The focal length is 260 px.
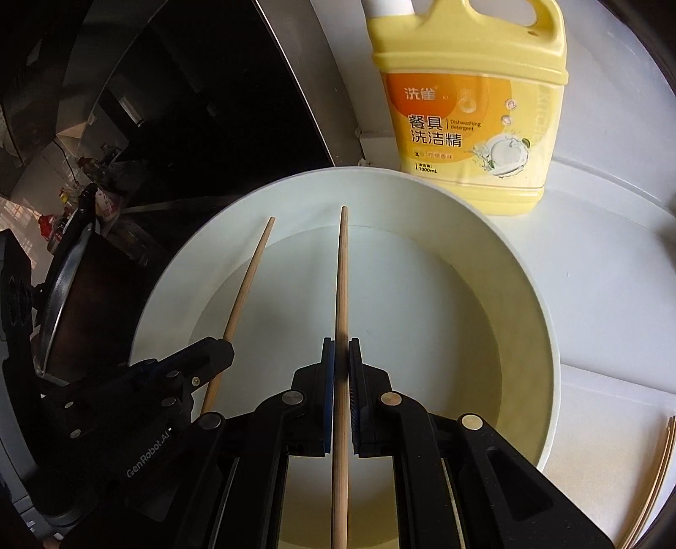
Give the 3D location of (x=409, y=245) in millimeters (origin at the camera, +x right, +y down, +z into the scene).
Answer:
(53, -33, 193)

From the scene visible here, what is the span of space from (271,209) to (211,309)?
11.0 centimetres

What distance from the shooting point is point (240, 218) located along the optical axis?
20.8 centimetres

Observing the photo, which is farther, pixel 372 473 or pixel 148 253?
pixel 148 253

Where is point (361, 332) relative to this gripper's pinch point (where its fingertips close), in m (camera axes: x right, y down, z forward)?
(0.014, -0.007, 0.045)

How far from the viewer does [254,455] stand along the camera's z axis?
0.052m

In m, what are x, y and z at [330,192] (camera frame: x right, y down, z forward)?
(-0.007, -0.075, 0.193)

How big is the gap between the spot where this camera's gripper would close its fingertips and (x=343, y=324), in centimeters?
1.9

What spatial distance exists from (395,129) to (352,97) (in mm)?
110

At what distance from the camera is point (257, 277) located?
0.737ft

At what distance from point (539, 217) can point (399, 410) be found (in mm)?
241

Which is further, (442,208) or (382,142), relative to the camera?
(382,142)

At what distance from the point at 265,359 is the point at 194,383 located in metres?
0.076

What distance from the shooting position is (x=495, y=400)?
0.127 metres

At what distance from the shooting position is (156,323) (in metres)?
0.186

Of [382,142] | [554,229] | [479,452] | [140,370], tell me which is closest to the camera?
[479,452]

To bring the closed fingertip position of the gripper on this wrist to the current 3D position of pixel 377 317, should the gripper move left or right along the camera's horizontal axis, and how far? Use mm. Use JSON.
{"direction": "right", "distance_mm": 25}

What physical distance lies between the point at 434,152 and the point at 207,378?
0.701 feet

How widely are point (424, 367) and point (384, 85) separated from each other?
0.190m

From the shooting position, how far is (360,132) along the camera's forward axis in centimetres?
26.8

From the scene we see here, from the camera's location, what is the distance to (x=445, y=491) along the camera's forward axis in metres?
0.040

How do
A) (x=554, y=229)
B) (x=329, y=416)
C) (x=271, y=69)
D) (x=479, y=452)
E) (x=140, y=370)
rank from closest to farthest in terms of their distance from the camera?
1. (x=479, y=452)
2. (x=329, y=416)
3. (x=140, y=370)
4. (x=271, y=69)
5. (x=554, y=229)

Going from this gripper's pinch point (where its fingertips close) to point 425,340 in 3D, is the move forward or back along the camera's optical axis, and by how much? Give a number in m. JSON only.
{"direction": "forward", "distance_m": 0.030}

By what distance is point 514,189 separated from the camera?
16.9 cm

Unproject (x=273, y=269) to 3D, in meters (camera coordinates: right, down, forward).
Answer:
(-0.058, -0.017, 0.224)

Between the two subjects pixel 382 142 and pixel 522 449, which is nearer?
pixel 522 449

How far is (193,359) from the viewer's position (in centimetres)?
12.2
